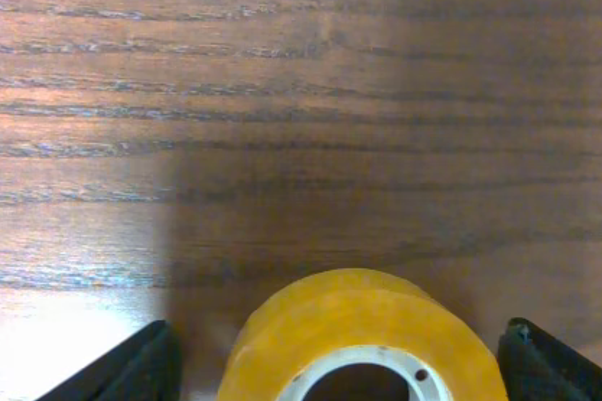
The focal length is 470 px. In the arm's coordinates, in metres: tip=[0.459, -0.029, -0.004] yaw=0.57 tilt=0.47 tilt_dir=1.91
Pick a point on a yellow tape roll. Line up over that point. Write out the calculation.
Yellow tape roll: pixel (352, 316)
Where the gripper would land: (332, 358)
Offset right in the image ≈ 0.002 m
Offset up in the image ≈ 0.013 m
Image right, in the arm's axes = (cos(yaw), sin(yaw)) = (cos(0.57), sin(0.57)) = (0.842, 0.540)
Image up, in the arm's axes = (-sin(yaw), cos(yaw)) = (-0.540, 0.842)
Move = offset right × image right + offset up × image up = 0.002 × (0.842, 0.540) + 0.013 × (-0.540, 0.842) = (-0.005, 0.012) m
Goal = tip + move = (0.459, -0.029) + (-0.005, 0.012) = (0.454, -0.017) m
Distance to move = √((-0.005)² + 0.012²) = 0.013 m
Lined up before the move (within 0.02 m)? 0.013 < 0.02, so yes
